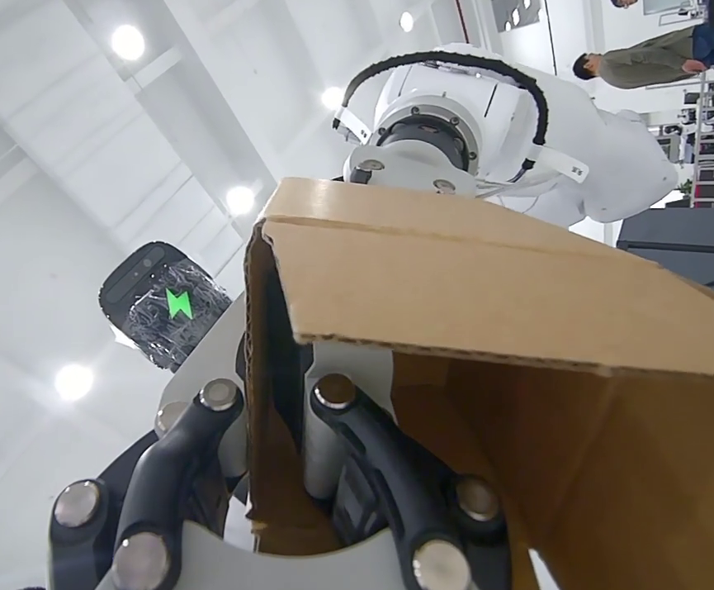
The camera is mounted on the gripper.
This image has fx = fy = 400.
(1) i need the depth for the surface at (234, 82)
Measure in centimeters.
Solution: 419.9
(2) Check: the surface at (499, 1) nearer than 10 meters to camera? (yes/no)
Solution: Yes
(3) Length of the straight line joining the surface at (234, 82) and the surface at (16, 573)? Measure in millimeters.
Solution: 5894
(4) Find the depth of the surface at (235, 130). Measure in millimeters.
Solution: 4302
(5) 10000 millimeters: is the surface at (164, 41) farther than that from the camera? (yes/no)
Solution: No
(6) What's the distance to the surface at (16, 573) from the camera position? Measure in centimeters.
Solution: 363.4
